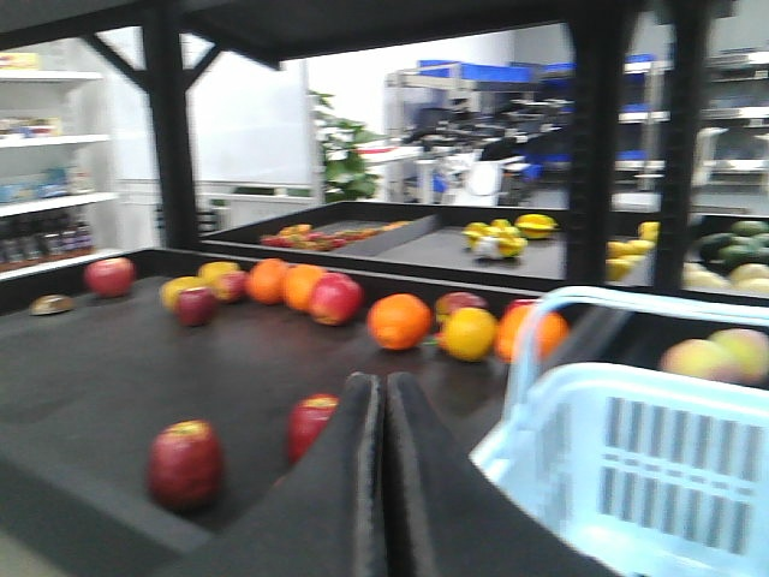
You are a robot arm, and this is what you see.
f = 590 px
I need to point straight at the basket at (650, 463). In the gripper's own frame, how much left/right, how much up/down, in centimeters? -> right by 22.2cm and down by 25.0cm
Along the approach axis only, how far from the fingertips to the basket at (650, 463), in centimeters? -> approx. 29.3cm
